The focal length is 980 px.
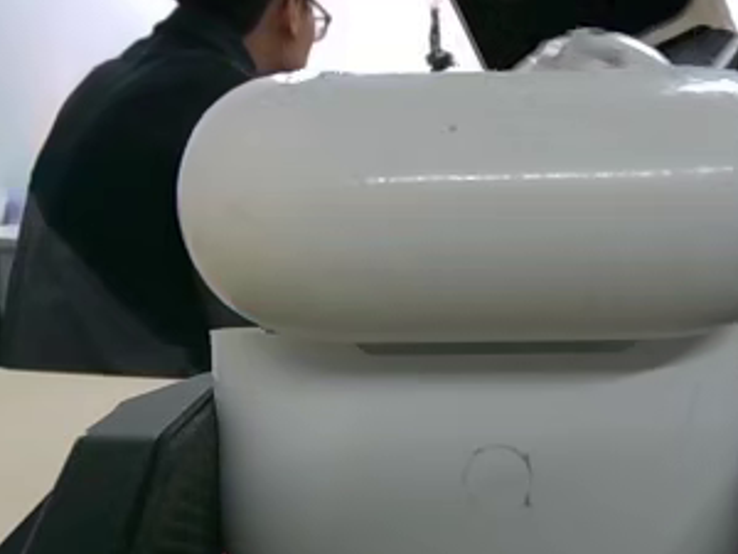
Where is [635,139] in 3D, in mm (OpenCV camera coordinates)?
(21, -11, 77)

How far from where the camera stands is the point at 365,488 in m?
0.084

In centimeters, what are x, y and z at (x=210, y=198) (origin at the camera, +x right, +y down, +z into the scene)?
(-1.3, -0.6, 8.0)

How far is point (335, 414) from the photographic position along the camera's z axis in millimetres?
85

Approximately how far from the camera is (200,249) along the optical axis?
8.2cm

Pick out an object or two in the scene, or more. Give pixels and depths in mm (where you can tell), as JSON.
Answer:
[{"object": "seated person", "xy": [161, 121]}, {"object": "white case", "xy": [495, 493], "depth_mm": 83}]

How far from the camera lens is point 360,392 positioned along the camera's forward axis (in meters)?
0.085

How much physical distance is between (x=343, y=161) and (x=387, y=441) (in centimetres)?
2.5

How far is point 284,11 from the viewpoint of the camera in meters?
1.271

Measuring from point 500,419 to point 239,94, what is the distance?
3.6 cm

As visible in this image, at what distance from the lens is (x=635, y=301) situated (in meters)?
0.077

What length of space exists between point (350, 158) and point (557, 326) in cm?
2.2

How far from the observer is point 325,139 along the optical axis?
0.259 ft

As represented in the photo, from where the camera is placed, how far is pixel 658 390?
82 mm
